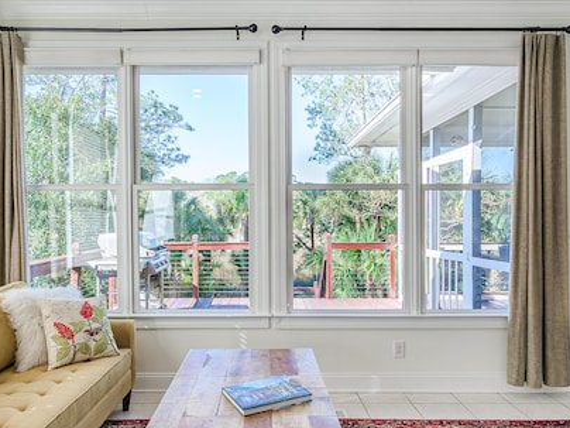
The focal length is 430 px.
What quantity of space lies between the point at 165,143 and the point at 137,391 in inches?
68.7

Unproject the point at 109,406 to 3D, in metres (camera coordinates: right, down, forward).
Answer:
(-0.93, 1.01, 2.30)

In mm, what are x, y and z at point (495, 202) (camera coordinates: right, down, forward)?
(1514, -82, 3132)

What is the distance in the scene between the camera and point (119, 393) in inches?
96.5

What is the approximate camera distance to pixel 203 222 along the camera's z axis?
10.2ft

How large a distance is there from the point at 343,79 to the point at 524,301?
6.39ft

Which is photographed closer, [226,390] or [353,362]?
[226,390]

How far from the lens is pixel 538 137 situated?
2.89 m

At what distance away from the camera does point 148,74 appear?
310 cm

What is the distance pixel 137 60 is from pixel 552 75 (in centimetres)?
284

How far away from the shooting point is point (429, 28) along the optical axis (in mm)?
3001

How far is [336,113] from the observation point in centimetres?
310

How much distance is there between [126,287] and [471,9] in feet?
10.2

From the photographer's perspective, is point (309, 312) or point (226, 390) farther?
point (309, 312)

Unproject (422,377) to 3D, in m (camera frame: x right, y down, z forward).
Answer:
(0.96, 1.14, 3.06)

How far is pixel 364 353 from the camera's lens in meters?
3.07

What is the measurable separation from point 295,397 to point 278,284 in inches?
53.7

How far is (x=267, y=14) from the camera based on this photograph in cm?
300

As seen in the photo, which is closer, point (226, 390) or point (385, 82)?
point (226, 390)

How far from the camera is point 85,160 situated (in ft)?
10.1

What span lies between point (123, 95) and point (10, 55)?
29.6 inches
